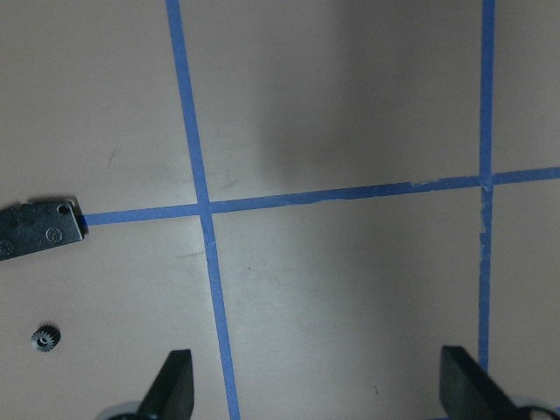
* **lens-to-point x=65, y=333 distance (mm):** 375
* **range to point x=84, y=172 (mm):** 340
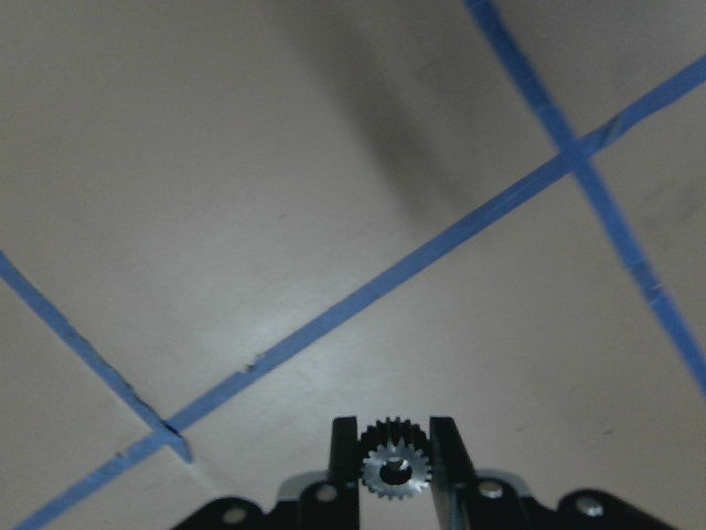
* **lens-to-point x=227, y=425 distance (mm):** 244
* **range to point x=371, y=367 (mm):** 230
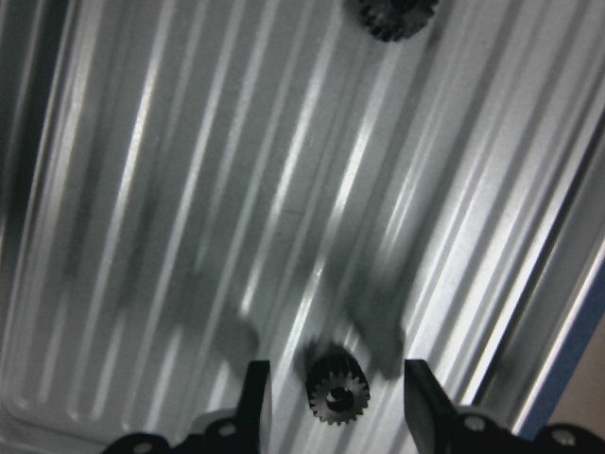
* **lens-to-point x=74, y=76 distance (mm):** 137
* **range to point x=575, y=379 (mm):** 162
